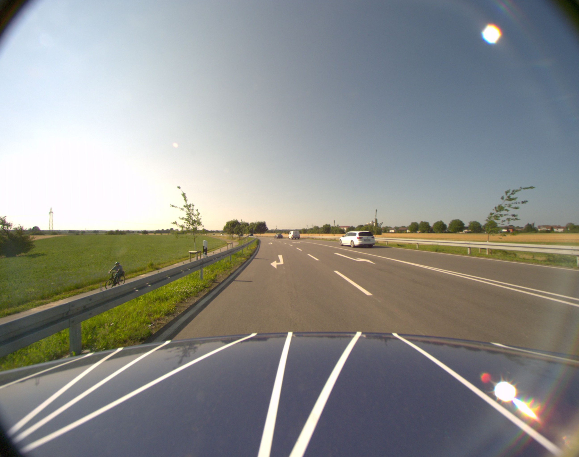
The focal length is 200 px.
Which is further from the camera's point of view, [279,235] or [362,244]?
[279,235]

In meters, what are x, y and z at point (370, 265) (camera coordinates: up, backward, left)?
(-1.61, -9.31, -3.66)

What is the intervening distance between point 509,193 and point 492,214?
159cm

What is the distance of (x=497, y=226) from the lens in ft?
46.3

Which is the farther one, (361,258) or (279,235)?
(279,235)

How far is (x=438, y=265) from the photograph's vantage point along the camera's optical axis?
8906 millimetres

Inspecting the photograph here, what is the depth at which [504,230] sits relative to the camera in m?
13.9

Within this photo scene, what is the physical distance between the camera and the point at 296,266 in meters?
9.79

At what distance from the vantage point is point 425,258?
36.9 feet

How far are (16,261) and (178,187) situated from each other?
3047 cm

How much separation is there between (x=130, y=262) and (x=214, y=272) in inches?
917

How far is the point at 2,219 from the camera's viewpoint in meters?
32.7

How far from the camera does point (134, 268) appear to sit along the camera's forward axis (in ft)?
64.4

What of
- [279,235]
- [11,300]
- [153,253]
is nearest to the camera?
[11,300]

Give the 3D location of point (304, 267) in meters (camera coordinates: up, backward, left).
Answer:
(-1.69, -9.38, -0.65)

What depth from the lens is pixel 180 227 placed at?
13.2 meters

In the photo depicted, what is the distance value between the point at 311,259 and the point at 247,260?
12.3 feet

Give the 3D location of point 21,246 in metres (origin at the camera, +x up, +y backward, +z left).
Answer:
(-2.57, -32.98, 43.71)

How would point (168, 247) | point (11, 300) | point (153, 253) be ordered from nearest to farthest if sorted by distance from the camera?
point (11, 300), point (153, 253), point (168, 247)

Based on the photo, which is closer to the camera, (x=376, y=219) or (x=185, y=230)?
(x=185, y=230)

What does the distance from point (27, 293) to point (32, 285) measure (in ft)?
7.10

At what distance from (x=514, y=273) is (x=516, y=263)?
8.50 feet

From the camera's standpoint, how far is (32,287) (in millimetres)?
12871
